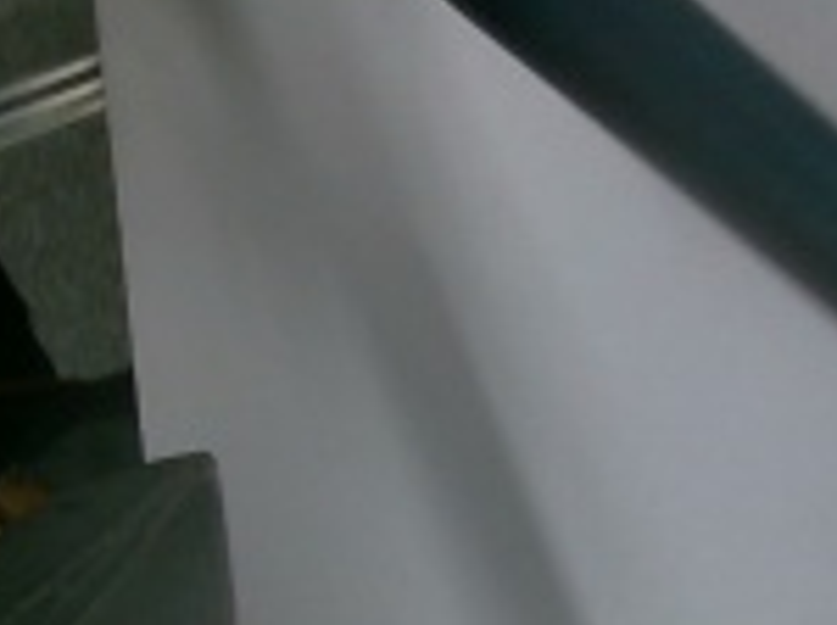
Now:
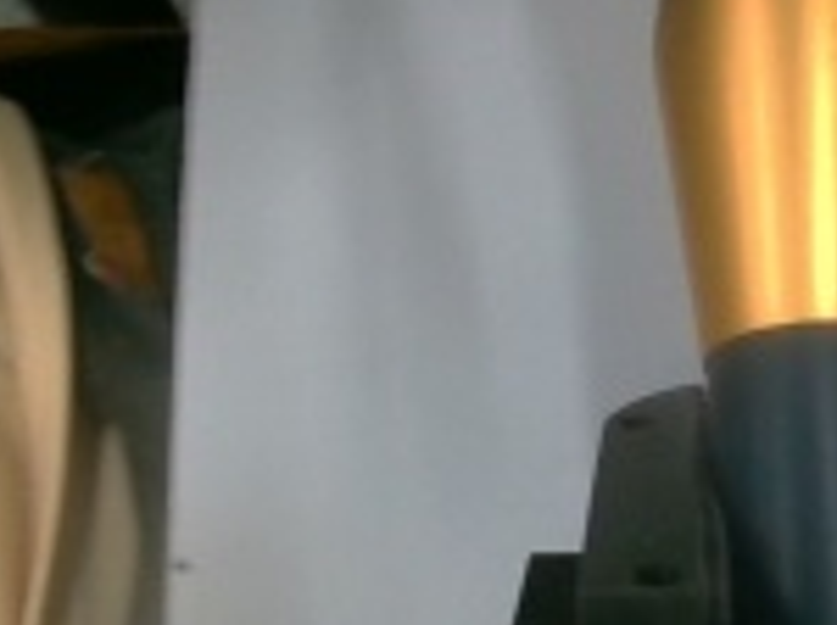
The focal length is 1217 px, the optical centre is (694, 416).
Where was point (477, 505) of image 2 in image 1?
[428, 559]
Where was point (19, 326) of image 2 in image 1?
out of view
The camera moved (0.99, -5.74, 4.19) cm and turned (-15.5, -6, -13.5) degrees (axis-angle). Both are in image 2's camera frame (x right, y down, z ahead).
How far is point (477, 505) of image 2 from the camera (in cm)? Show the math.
Match in image 1: (428, 559)
Lens distortion: small
With the camera's turn undone = (428, 559) rotated by (15.5, 6, 13.5) degrees = (569, 180)
Shift in y = 180 - 505 = -325 px
Pixels from centre = 180 - 416 = -236 px
Depth = (focal length * move down - pixels from centre * move ahead) / shift = (1217 * (-5.74) - (-236) * 4.19) / (-325) = (-6985.58 - (-988.84)) / (-325) = -5996.74 / (-325) = 18.5 cm
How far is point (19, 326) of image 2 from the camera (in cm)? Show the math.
Match in image 1: out of view, so can't triangulate
Depth ≈ 28.4 cm
